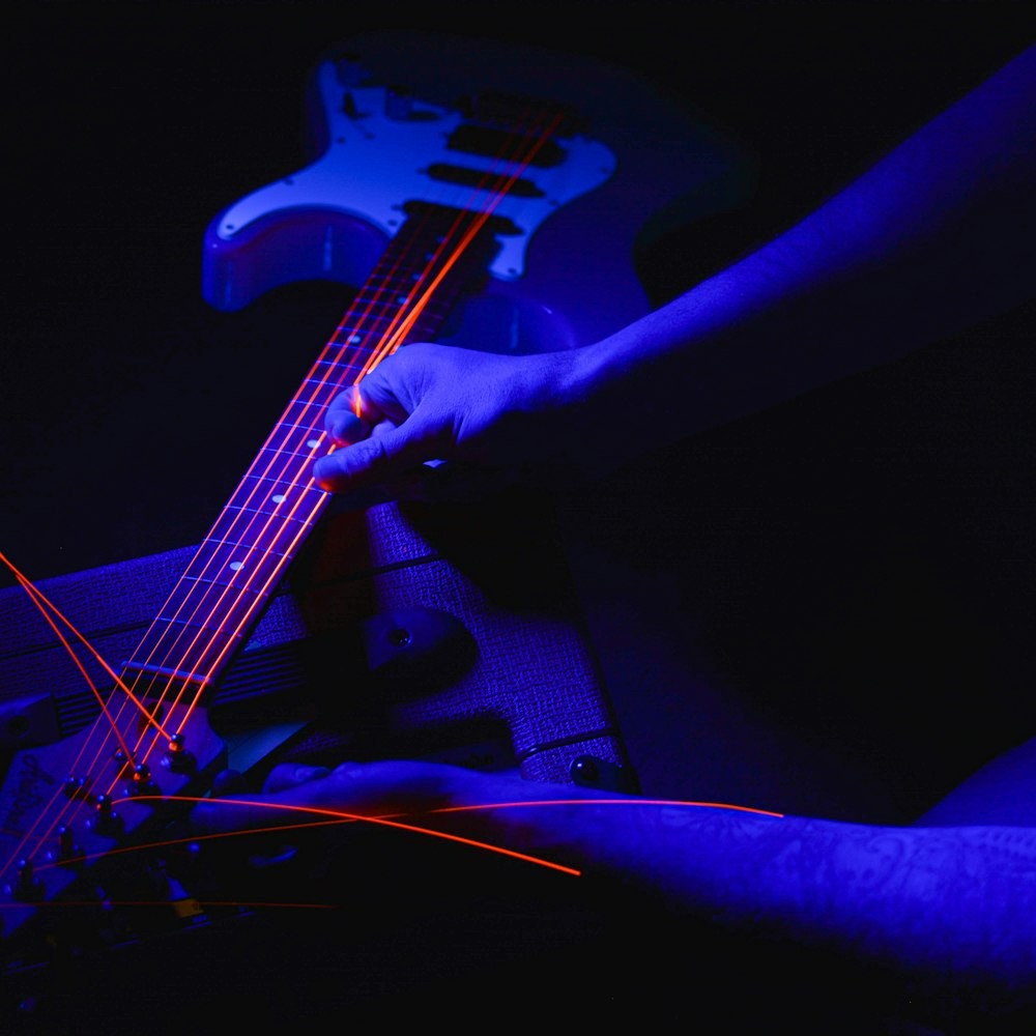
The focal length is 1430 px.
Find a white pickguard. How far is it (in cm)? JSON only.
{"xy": [401, 176], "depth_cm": 87.4}
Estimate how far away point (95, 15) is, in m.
1.002
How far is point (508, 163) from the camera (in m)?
0.890
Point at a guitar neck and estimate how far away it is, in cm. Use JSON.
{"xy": [293, 449], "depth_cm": 72.8}
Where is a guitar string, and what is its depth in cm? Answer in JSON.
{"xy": [386, 348], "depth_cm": 78.6}
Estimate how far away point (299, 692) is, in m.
0.666
